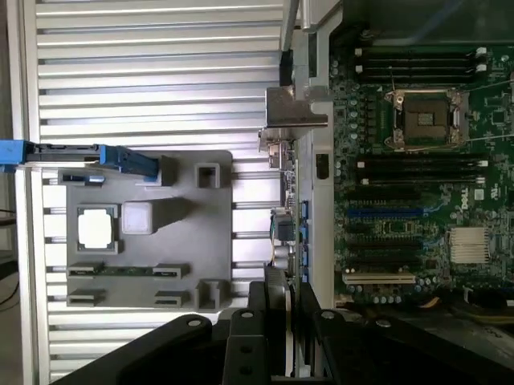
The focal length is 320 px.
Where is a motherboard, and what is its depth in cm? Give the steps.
Location: (423, 114)
Opposite edges: (422, 46), (422, 303)
Span in the image = 303 − 46 = 257 px
Actual span ≈ 31.4 cm
Depth = focal length × actual span ÷ span in the image = 320 × 31.4 ÷ 257 = 39.1 cm
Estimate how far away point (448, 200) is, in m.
0.391
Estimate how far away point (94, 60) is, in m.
0.421
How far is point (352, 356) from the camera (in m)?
0.080
